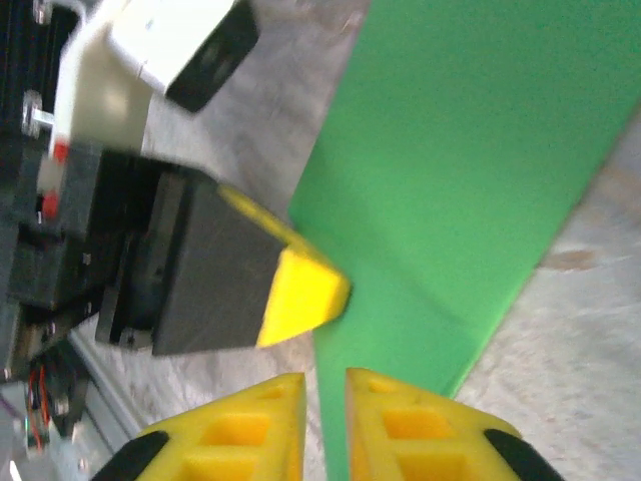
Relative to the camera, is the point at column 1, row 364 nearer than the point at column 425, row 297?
yep
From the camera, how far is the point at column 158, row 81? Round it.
12cm
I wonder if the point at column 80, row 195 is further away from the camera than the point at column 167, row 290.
nope
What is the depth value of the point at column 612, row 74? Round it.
10cm
